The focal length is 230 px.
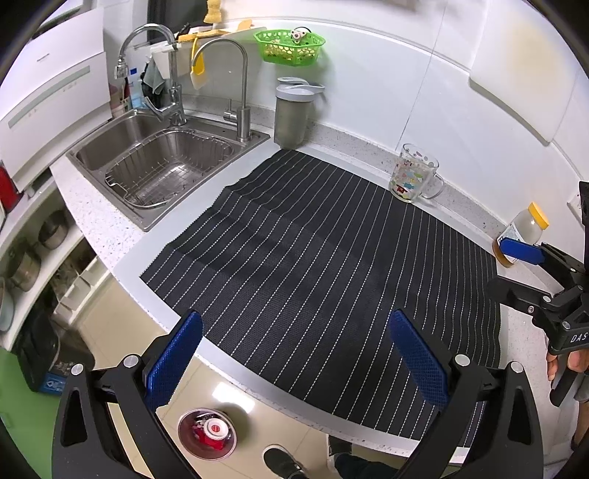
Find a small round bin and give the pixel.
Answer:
(185, 442)

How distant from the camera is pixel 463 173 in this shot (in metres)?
0.406

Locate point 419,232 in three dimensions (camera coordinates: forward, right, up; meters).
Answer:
(0.409, 0.245, 0.034)

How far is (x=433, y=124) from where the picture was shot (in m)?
0.374

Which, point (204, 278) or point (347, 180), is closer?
point (204, 278)

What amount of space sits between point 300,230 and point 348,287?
117 mm

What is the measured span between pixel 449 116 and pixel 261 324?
532mm

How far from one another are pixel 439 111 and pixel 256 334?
0.538 metres

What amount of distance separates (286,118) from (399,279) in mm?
410

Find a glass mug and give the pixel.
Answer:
[413, 177]

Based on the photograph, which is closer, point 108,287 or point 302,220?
point 302,220

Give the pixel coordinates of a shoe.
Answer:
(283, 462)

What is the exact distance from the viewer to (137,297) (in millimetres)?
260

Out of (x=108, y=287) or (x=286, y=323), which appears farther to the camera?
(x=108, y=287)

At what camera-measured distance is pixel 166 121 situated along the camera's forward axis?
593 millimetres

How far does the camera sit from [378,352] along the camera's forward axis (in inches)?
10.46

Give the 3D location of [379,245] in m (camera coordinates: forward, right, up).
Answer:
(0.371, 0.140, 0.006)

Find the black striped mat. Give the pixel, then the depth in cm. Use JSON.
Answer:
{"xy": [313, 240], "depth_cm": 35.3}

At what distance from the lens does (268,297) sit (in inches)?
11.46

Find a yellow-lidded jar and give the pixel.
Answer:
(522, 228)

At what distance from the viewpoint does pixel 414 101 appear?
362 mm

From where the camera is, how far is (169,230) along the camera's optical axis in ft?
1.094

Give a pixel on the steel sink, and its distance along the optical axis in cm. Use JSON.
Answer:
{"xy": [154, 162], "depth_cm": 56.8}
